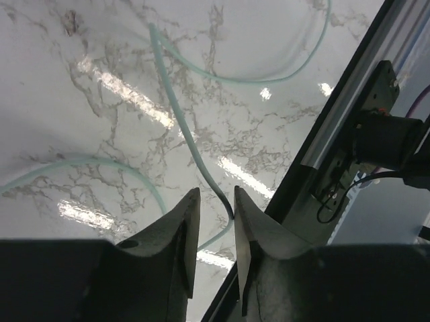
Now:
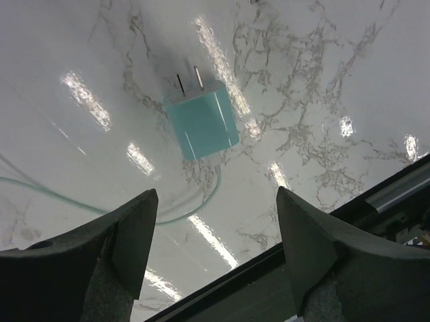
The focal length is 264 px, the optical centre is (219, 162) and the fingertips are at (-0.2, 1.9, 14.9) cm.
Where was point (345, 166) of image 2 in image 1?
[263, 145]
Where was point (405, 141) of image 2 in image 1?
[303, 96]
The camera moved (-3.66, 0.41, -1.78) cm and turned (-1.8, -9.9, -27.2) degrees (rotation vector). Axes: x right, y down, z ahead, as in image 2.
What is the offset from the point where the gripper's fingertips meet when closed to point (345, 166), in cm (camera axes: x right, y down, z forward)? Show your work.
Same point in image 1: (263, 145)
Lens distortion: small
With the camera's turn undone = (263, 145) rotated by (1.8, 9.9, 27.2) degrees = (315, 170)
Shift in x = 315 - 345 = -30 px
Pixels from centre = 315 - 219 = 96 px
Depth = (focal length · move right - pixels from centre · move ahead) / shift = (264 · (-3.66) - 96 · (-1.78)) / (-30) = (-966.24 - (-170.88)) / (-30) = -795.36 / (-30) = 26.5 cm
Right of the camera = (x - centre x) · depth / focal length = (345 - 219) · 26.5 / 264 = 12.6 cm
Down from the camera = (y - centre y) · depth / focal length = (166 - 162) · 26.5 / 264 = 0.4 cm
From the fingertips = (right, down, depth) - fingertips = (12.6, 0.4, 26.5) - (-0.2, 1.9, 14.9) = (12.8, -1.5, 11.6) cm
Between the fingers? no
